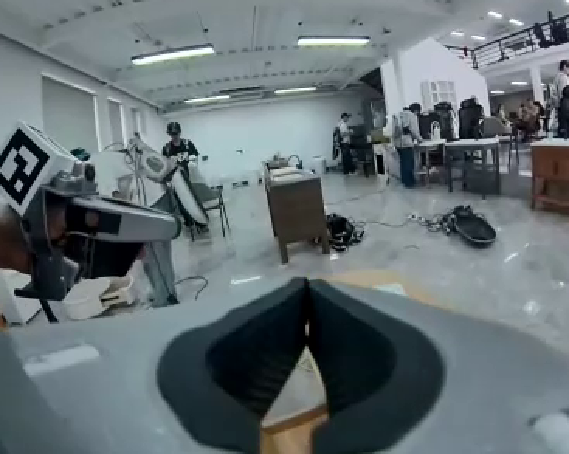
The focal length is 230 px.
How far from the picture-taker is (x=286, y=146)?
16.348 feet

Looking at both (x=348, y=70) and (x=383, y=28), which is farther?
(x=348, y=70)

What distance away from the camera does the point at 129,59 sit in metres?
2.820

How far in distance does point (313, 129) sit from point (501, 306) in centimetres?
470.0

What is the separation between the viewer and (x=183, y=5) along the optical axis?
166.1 cm

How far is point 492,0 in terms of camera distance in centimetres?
134.6

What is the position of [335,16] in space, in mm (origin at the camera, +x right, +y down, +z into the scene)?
(711, -2978, 2429)

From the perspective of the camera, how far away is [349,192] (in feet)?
13.677

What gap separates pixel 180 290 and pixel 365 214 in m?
2.356

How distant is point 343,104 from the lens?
4.730 metres

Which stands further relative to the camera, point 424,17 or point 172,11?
point 424,17

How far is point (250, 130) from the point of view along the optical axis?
484.0 cm

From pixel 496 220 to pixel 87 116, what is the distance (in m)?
6.061

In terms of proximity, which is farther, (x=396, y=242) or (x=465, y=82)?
(x=465, y=82)

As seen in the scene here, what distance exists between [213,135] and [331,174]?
285.6cm

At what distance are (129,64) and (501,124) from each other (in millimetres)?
6227

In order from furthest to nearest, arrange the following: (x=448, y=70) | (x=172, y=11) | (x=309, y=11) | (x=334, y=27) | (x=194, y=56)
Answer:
1. (x=448, y=70)
2. (x=194, y=56)
3. (x=334, y=27)
4. (x=309, y=11)
5. (x=172, y=11)

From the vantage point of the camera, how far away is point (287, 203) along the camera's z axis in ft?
6.828

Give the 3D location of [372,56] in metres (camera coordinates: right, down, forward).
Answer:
(1.813, -3.409, 3.731)

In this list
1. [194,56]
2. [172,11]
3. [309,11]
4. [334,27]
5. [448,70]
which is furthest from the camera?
[448,70]

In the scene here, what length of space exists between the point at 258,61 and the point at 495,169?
438.7 centimetres

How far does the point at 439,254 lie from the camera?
184.7 cm

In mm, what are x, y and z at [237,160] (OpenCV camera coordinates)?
(-1051, -1443, 5016)
